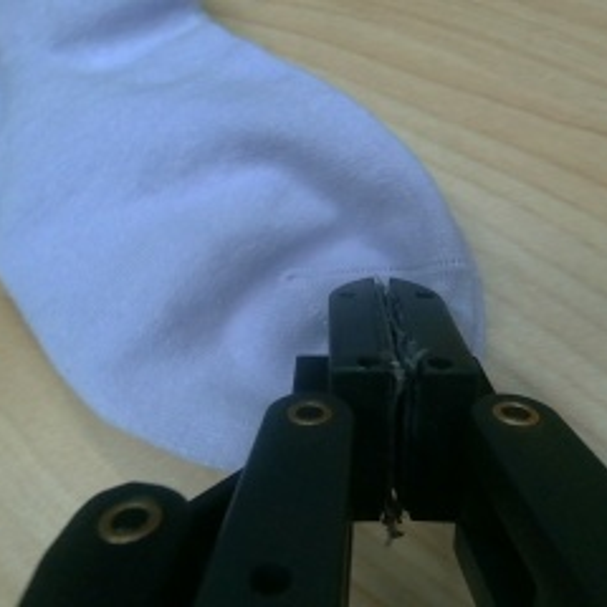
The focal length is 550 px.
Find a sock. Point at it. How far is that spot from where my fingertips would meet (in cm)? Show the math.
Where the fingertips would meet: at (368, 335), depth ≈ 11.2 cm
Sock: at (178, 188), depth ≈ 11.7 cm
Ahead = object depth − fingertip depth = 11.7 − 11.2 = 0.5 cm
Right of the fingertips ≈ -4.0 cm
Down from the fingertips ≈ -3.1 cm
Straight-line distance = √(ahead² + right² + down²) = √(0.5² + (-4.0)² + (-3.1)²) = 5.1 cm
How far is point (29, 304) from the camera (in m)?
0.116
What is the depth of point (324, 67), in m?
0.154
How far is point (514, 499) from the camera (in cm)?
5.9
